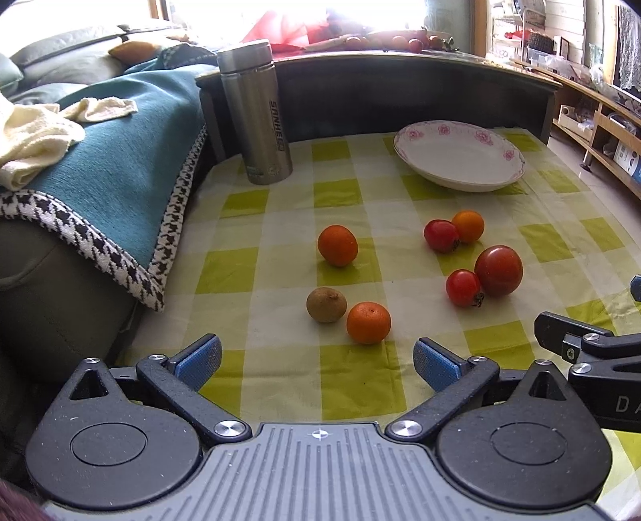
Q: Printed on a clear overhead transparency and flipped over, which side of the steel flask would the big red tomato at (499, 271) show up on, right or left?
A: Left.
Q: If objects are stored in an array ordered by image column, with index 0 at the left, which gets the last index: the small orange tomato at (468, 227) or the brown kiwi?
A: The small orange tomato.
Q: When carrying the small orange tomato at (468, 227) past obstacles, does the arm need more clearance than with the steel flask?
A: No.
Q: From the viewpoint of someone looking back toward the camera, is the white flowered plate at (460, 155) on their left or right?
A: Left.
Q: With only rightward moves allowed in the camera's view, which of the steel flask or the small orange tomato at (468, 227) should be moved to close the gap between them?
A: The steel flask.
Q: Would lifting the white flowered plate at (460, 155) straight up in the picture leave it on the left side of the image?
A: No.
